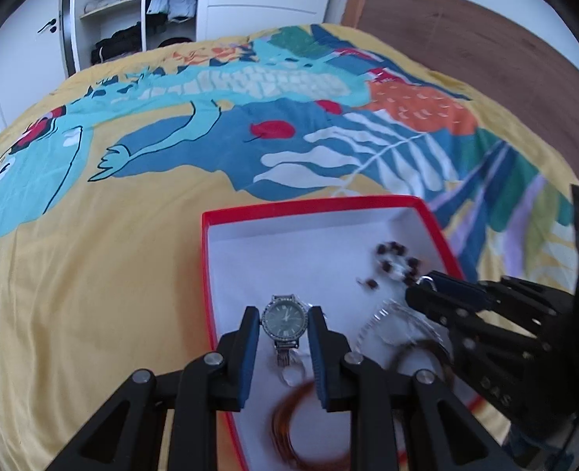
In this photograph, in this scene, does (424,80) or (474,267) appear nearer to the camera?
(474,267)

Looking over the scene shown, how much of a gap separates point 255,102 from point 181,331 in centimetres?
35.2

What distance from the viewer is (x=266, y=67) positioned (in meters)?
0.49

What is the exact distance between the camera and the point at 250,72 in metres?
0.45

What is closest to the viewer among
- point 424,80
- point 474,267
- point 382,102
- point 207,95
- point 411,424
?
point 411,424

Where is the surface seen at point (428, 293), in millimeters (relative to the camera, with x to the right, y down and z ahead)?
(91, 36, 136)

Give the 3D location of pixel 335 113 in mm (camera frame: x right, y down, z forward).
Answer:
(79, -209, 368)

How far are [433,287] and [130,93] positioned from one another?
0.61 meters

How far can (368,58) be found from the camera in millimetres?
521

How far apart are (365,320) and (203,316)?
0.407 feet

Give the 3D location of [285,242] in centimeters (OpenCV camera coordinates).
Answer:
(-0.3, 0.6, 20.2)

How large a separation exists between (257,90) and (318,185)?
0.28m

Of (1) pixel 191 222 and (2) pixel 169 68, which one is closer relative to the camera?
(1) pixel 191 222

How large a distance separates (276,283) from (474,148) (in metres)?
0.42

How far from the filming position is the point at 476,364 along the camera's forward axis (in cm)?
7.3

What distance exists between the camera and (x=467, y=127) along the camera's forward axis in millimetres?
331

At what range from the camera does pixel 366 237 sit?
219 mm

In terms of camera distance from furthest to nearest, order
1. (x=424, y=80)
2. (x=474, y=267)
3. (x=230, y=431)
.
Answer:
(x=424, y=80)
(x=474, y=267)
(x=230, y=431)

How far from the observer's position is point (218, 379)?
69 mm

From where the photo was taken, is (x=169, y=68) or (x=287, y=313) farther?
(x=169, y=68)

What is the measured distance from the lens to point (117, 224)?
0.608ft

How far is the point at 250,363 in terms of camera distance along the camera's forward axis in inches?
3.28

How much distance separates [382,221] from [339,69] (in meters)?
0.51
